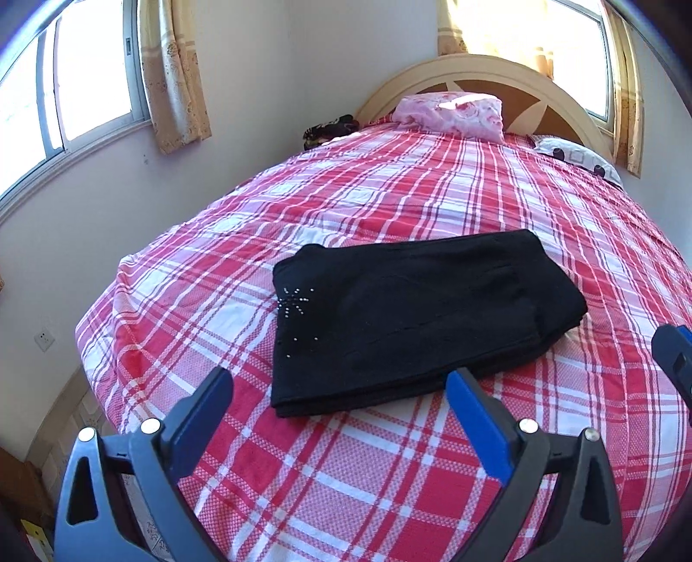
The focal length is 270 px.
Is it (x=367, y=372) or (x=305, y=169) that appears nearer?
(x=367, y=372)

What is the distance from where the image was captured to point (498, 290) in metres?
0.218

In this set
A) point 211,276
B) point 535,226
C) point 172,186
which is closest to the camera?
point 211,276

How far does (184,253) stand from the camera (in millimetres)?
353

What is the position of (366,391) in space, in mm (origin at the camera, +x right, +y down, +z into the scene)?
(18, 63, 165)

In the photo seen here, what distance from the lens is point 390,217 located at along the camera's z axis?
380 millimetres

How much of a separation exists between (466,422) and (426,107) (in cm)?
135.6

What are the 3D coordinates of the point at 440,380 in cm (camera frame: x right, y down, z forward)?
(7.1, 5.9, 16.8)

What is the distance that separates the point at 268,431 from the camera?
0.557 ft

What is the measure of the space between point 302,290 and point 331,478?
0.490 feet

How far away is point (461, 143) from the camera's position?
85.5 cm

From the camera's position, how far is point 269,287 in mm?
282

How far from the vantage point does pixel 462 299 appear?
21.6cm

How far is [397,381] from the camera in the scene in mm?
167

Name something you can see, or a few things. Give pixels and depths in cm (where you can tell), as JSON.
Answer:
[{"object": "spotted pillow", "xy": [575, 158]}, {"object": "curved headboard", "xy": [476, 76]}, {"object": "pink pillow", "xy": [450, 115], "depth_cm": 93.6}, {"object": "red plaid bedspread", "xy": [389, 195], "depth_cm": 44.0}]

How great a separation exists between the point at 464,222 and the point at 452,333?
0.236 m

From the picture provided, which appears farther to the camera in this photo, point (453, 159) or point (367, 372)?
point (453, 159)

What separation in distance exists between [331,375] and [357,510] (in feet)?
0.314
